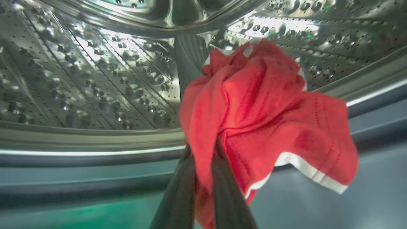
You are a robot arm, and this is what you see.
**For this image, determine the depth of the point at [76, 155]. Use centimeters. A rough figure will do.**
roughly 12 cm

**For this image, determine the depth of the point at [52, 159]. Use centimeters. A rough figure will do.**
roughly 11 cm

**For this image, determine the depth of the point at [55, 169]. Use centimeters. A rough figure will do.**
roughly 11 cm

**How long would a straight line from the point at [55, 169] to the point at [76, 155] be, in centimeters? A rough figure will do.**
roughly 2 cm

